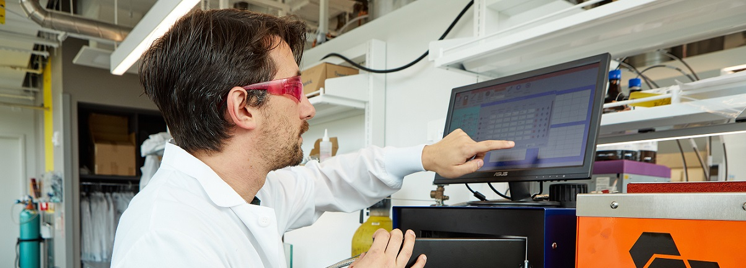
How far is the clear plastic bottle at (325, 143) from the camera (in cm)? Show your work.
Opposite edges: (325, 128), (324, 160)
True size ≈ 13.2 cm
Apparent size = √((325 − 324)² + (160 − 128)²) = 32 px
Focal length ≈ 500 px
Distance from the camera = focal length × true size ÷ apparent size = 500 × 13.2 ÷ 32 = 206.2 cm
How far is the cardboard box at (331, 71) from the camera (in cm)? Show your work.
Opposite edges: (304, 93), (358, 70)
True size ≈ 26.1 cm
Apparent size = √((358 − 304)² + (93 − 70)²) = 59 px
Distance from the camera = focal length × true size ÷ apparent size = 500 × 26.1 ÷ 59 = 221.2 cm
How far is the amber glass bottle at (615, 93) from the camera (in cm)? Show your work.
Opposite edges: (616, 68), (616, 111)
True size ≈ 12.5 cm
Apparent size = 111 − 68 = 43 px
Distance from the camera = focal length × true size ÷ apparent size = 500 × 12.5 ÷ 43 = 145.3 cm
